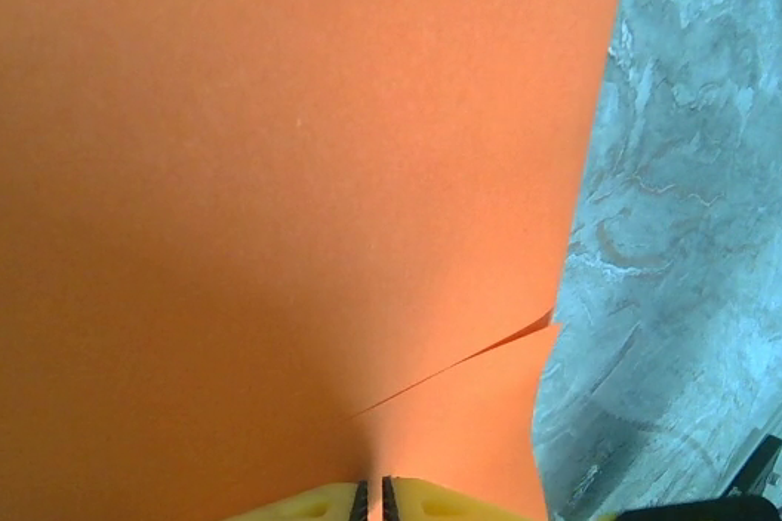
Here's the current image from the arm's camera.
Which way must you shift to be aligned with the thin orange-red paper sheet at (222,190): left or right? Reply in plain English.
For alignment with the thin orange-red paper sheet at (222,190), the direction of travel is left.
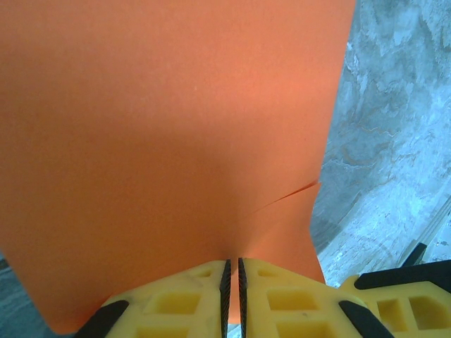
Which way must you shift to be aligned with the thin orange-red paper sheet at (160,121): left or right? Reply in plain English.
For alignment with the thin orange-red paper sheet at (160,121), the direction of travel is left.
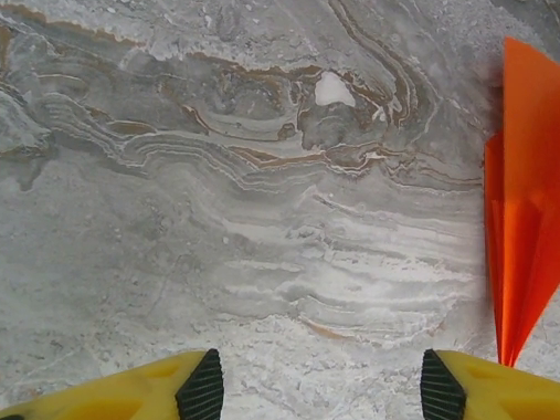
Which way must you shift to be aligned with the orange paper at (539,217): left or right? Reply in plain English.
For alignment with the orange paper at (539,217), the direction of travel is right.
